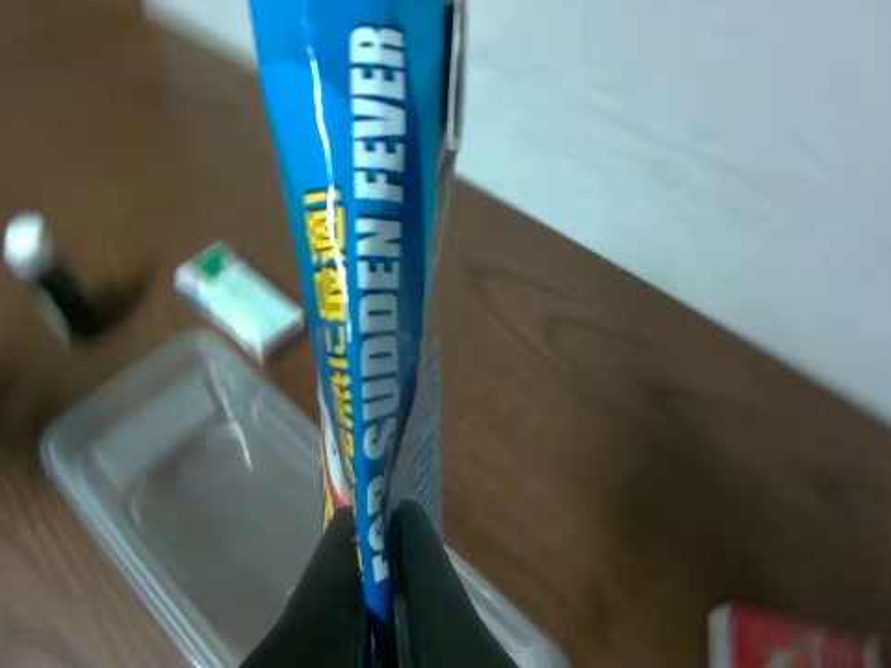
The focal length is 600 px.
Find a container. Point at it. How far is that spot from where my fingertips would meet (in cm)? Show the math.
Where the fingertips would meet: at (377, 552), depth ~ 9.5 cm
Container: at (180, 455), depth ~ 47.7 cm
Ahead = object depth - fingertip depth = 47.7 - 9.5 = 38.2 cm
Right of the fingertips ~ -15.7 cm
Down from the fingertips ~ 6.4 cm
Distance = sqrt(ahead**2 + right**2 + down**2) = sqrt(38.2**2 + (-15.7)**2 + 6.4**2) = 41.8 cm
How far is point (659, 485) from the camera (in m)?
0.452
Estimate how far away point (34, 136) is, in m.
0.741
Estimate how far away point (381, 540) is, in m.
0.076
